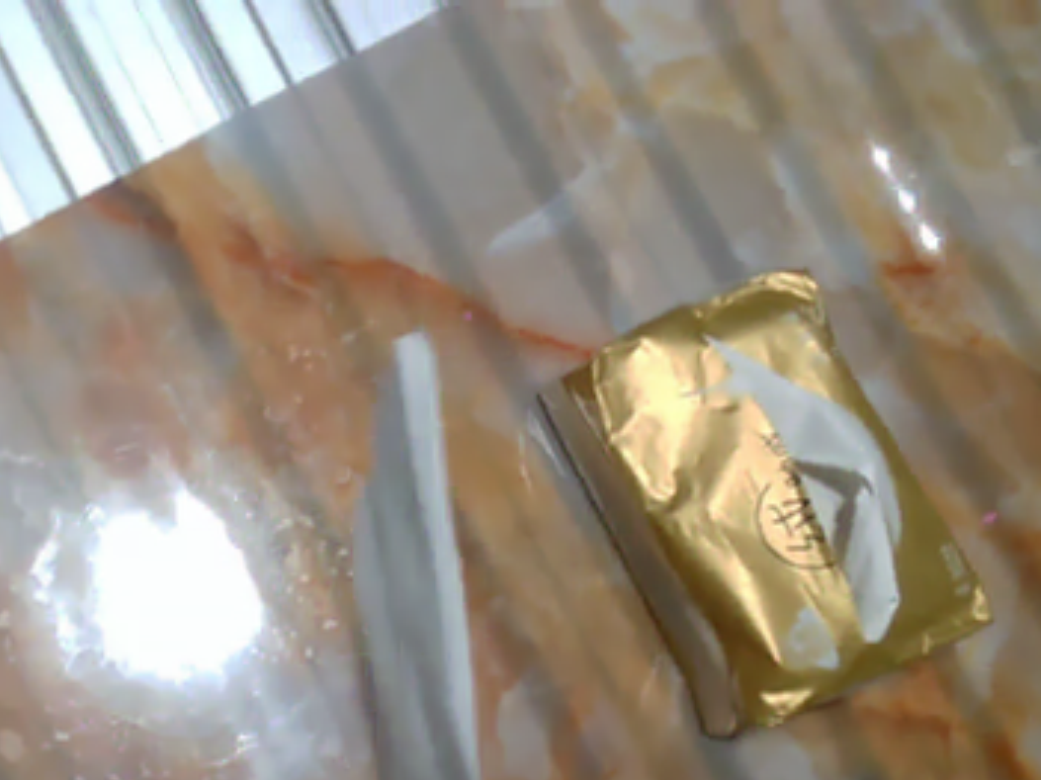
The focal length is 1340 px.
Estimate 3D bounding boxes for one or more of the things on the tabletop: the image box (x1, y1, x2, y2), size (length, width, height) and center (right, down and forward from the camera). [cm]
- gold tissue pack: [540, 273, 991, 736]; [13.2, 9.3, 7.7]; [7.8, 3.8, 46.0] cm

